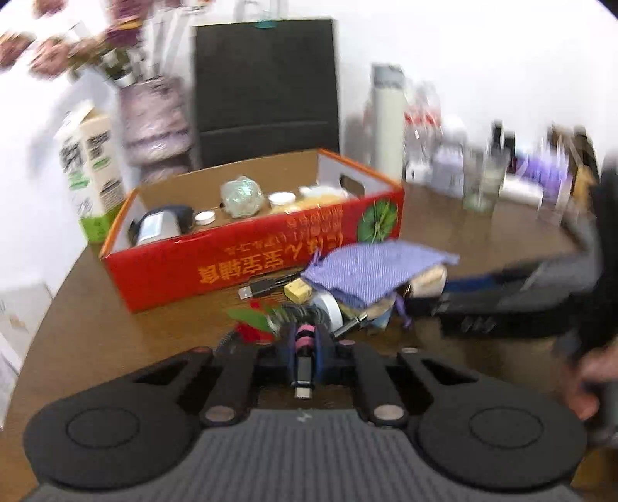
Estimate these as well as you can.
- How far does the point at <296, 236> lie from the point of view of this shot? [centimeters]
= 27.8
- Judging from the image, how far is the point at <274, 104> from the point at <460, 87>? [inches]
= 20.8
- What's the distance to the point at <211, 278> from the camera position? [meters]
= 0.266
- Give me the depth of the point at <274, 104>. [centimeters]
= 44.0
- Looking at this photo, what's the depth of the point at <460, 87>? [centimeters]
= 59.2
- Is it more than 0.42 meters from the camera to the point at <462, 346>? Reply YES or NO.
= NO.
